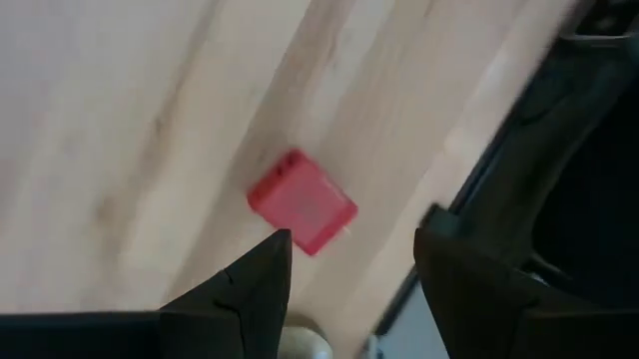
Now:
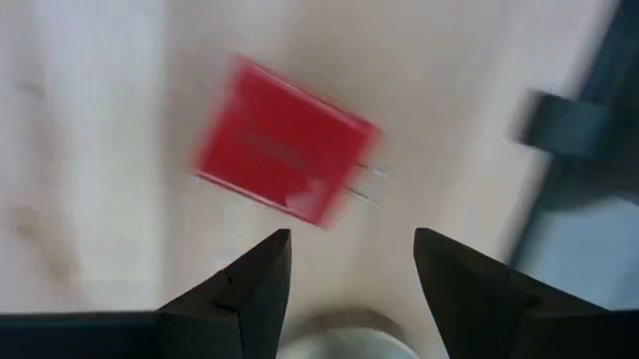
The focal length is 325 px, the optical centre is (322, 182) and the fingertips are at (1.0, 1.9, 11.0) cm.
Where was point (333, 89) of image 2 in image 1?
[340, 173]
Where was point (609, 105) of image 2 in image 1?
[461, 217]
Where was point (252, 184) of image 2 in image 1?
[278, 220]
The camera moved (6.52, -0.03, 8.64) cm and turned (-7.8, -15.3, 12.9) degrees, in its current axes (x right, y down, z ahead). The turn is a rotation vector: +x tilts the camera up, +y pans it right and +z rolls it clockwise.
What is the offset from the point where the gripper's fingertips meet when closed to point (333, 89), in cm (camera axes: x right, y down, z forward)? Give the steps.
In image 1: (340, 173)
Lens distortion: small
With the camera's turn undone = (340, 173) rotated by (7.8, 15.3, -12.9) degrees = (423, 112)
Shift in x = 423 - 333 = 90 px
Pixels from centre = 423 - 322 = 101 px
Depth = (focal length * move right - pixels from centre * move ahead) / shift = (325 * 6.52 - 101 * 8.64) / 90 = (2119 - 872.64) / 90 = 1246.36 / 90 = 13.8 cm
Right of the camera = (x - centre x) * depth / focal length = (333 - 322) * 13.8 / 325 = 0.5 cm
Down from the camera = (y - centre y) * depth / focal length = (89 - 182) * 13.8 / 325 = -3.9 cm
Offset = (right, down, depth) - fingertips = (0.5, -3.9, 13.8) - (1.0, 1.9, 11.0) = (-0.5, -5.8, 2.8) cm
Between the fingers? no
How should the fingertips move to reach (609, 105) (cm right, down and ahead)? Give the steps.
In image 1: (461, 217)
Lens distortion: too large to triangulate
Depth ~ 17.2 cm
Right of the camera ~ 15.4 cm
Down from the camera ~ -4.2 cm
Offset = (right, down, depth) - fingertips = (15.4, -4.2, 17.2) - (1.0, 1.9, 11.0) = (14.4, -6.1, 6.2) cm
Between the fingers? no
